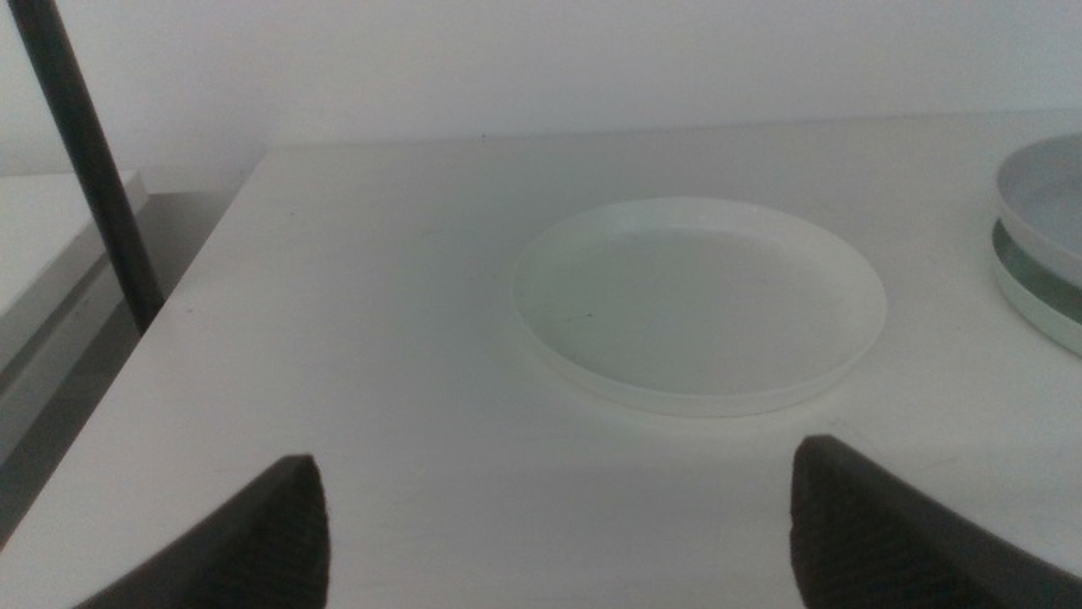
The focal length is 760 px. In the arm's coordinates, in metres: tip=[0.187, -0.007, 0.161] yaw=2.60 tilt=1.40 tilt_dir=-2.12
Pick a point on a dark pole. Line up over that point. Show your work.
Dark pole: at (85, 161)
Spot straight below the gripper: below the image
Gap right in the image ≈ -0.239 m
Gap up in the image ≈ 0.303 m
Image right, in the arm's axes = (cos(yaw), sin(yaw)) = (cos(2.60), sin(2.60)) = (-0.857, 0.516)
Image up, in the arm's axes = (-sin(yaw), cos(yaw)) = (-0.516, -0.857)
Move = gap right × image right + gap up × image up = -0.239 × (-0.857, 0.516) + 0.303 × (-0.516, -0.857) = (0.048, -0.383) m
Target = tip + move = (0.187, -0.007) + (0.048, -0.383) = (0.235, -0.390) m
Distance to move = √(0.048² + (-0.383)²) = 0.386 m
Lined up before moving (within 0.02 m)? 0.386 ≥ 0.02, so no
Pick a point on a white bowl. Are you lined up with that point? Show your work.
White bowl: at (702, 305)
Spot straight below the gripper: below the image
Gap right in the image ≈ 0.082 m
Gap up in the image ≈ 0.258 m
Image right, in the arm's axes = (cos(yaw), sin(yaw)) = (cos(2.60), sin(2.60)) = (-0.857, 0.516)
Image up, in the arm's axes = (-sin(yaw), cos(yaw)) = (-0.516, -0.857)
Move = gap right × image right + gap up × image up = 0.082 × (-0.857, 0.516) + 0.258 × (-0.516, -0.857) = (-0.203, -0.179) m
Target = tip + move = (0.187, -0.007) + (-0.203, -0.179) = (-0.016, -0.186) m
Distance to move = √((-0.203)² + (-0.179)²) = 0.271 m
Lined up (within 0.02 m)? 0.271 ≥ 0.02, so no
